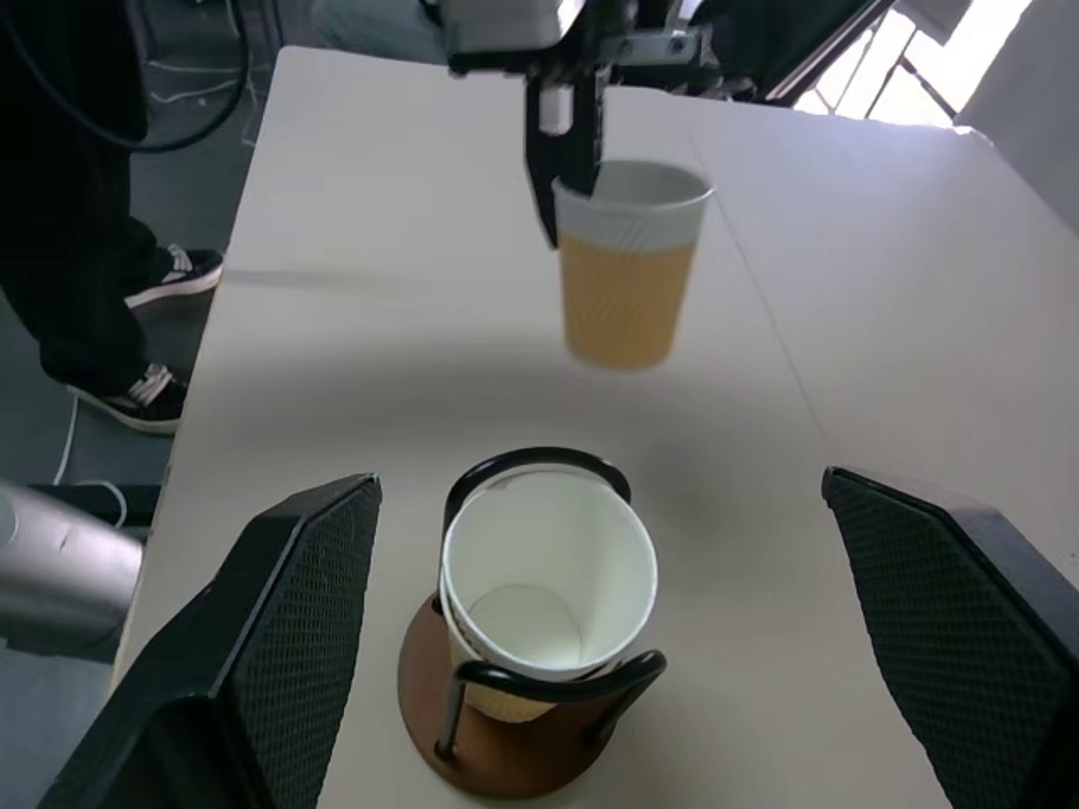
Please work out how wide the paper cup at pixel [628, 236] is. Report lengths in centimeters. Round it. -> About 6cm, judging by the image.
